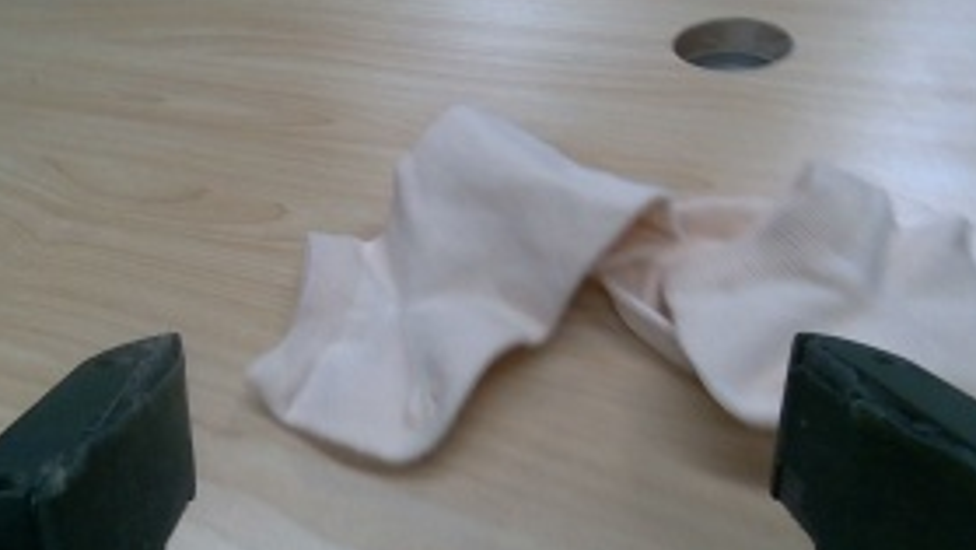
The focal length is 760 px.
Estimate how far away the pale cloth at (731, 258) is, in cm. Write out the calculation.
Real span ≈ 19.8 cm
Edge pixels: (302, 296), (968, 238)
Span in pixels = √((968 − 302)² + (296 − 238)²) = 669 px
Distance = focal length × real span ÷ span in pixels = 760 × 19.8 ÷ 669 = 22.5 cm
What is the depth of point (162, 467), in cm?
8.7
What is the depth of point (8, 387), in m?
0.250
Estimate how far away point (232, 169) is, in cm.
32.3
